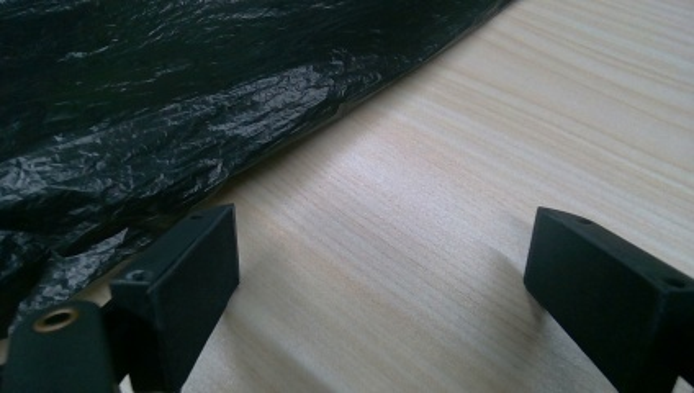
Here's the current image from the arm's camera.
range to the bag at 162,123 ... 119 mm
range to pixel 434,76 ... 162 mm
range to pixel 460,23 ... 165 mm
range to pixel 342,244 ... 130 mm
